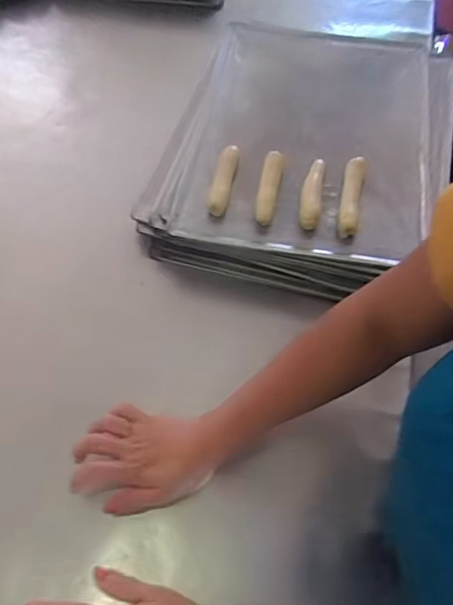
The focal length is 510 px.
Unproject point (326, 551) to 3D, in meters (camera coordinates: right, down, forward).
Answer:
(0.103, 0.256, 0.520)

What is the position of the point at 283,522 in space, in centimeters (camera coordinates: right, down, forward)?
(6.1, 23.3, 53.7)

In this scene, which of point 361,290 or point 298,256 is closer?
point 361,290

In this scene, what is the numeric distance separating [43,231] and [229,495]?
430 millimetres

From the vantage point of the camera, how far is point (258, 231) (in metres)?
0.653

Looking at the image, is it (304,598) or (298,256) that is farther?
(298,256)

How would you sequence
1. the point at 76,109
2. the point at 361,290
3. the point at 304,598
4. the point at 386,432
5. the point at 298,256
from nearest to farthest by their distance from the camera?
1. the point at 361,290
2. the point at 304,598
3. the point at 386,432
4. the point at 298,256
5. the point at 76,109

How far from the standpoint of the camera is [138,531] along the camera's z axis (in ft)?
1.774

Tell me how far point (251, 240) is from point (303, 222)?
0.228 feet

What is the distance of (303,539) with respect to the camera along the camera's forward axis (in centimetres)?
52.7

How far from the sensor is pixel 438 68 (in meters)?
0.823

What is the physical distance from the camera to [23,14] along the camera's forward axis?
3.255 feet

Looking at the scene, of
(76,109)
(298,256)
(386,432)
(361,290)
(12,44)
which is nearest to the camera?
(361,290)

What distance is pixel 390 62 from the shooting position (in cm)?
82.8

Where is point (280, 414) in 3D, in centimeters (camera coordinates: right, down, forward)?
(5.3, 11.0, 49.9)

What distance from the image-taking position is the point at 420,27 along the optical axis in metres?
0.995

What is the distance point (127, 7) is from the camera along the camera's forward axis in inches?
40.26

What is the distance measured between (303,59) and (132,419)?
0.619 m

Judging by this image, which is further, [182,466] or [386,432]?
[386,432]

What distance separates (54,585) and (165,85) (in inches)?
29.56

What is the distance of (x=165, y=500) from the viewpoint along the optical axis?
20.75 inches

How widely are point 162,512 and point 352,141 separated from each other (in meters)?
0.550

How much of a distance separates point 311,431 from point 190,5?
2.844 ft
